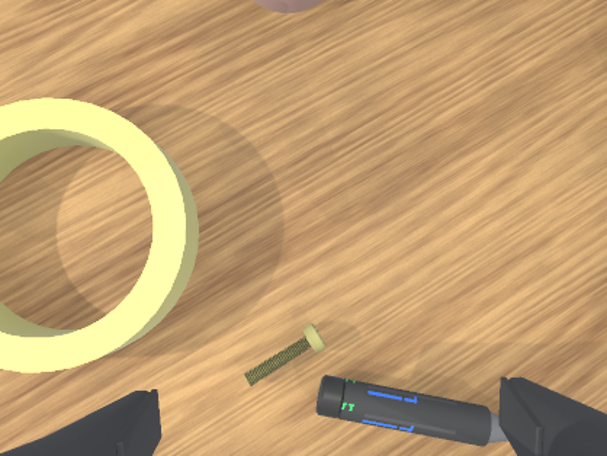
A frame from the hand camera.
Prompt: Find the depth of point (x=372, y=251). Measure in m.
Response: 0.208

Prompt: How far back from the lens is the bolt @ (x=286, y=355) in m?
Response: 0.196

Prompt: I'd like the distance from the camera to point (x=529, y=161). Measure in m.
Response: 0.212

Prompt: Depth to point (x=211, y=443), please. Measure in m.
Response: 0.200

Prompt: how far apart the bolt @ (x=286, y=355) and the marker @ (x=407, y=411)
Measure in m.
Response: 0.051

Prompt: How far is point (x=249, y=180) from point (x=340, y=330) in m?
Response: 0.074

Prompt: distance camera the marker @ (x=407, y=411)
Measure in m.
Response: 0.187

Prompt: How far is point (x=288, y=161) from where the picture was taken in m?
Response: 0.211

